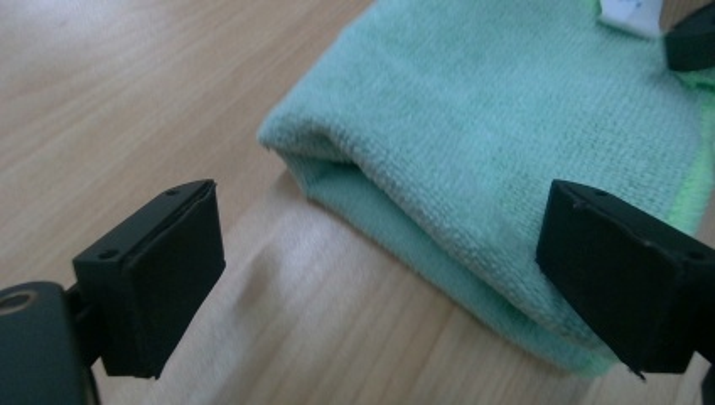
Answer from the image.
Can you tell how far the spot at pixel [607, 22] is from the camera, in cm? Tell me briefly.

Looking through the camera, the spot at pixel [607, 22] is about 12.7 centimetres away.

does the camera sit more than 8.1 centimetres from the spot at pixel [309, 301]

yep

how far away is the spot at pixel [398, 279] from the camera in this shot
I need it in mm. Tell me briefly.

The estimated depth of the spot at pixel [398, 279] from the camera is 119 millimetres.

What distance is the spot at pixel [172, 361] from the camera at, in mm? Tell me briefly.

From the lens, the spot at pixel [172, 361] is about 108 millimetres away.

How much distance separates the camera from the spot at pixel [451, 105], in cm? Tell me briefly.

From the viewpoint of this photo, the spot at pixel [451, 105] is 10.7 centimetres away.

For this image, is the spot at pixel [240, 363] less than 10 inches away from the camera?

yep

